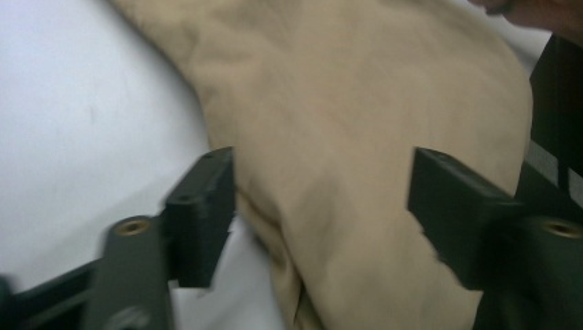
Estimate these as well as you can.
depth of point 51,68
Measure in inches. Just the number. 6.3
What's the camera depth reading for point 98,222, in inches? Just the number. 4.8
Which is nearest the camera out of point 120,176 and point 117,14? point 120,176
Estimate depth: point 161,66. Measure in inches. Just the number. 7.1
If I'm looking through this camera, how far away is point 65,113, in inches? Just the number. 5.7
